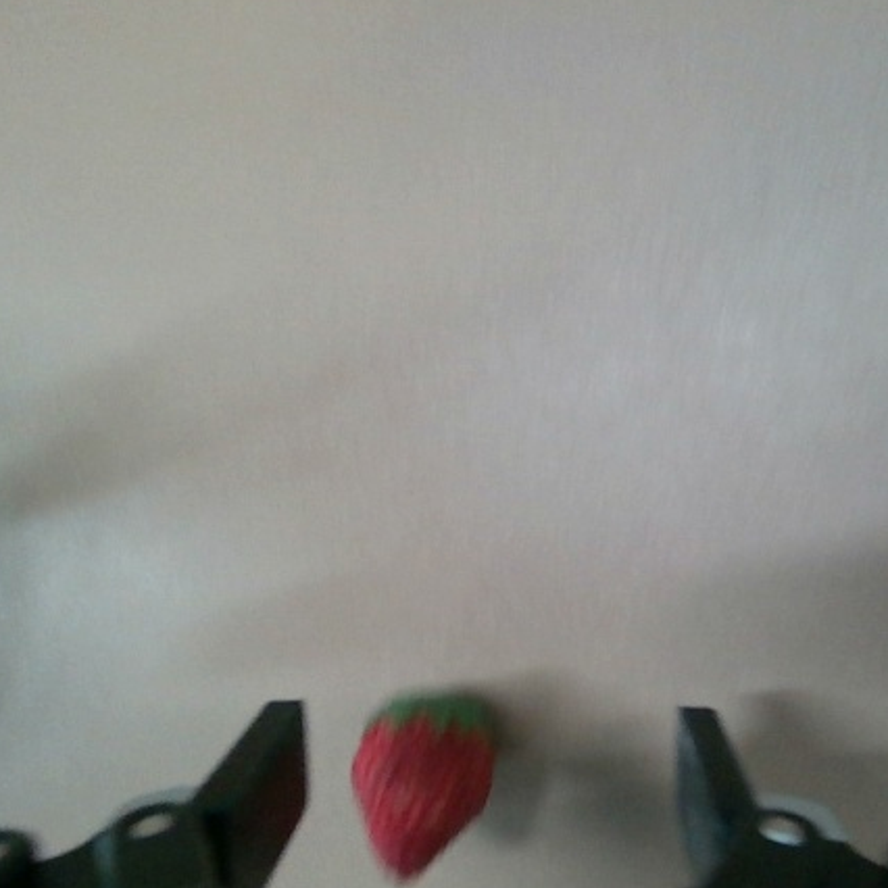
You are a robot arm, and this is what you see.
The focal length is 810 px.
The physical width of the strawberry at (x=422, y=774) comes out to 0.04m.
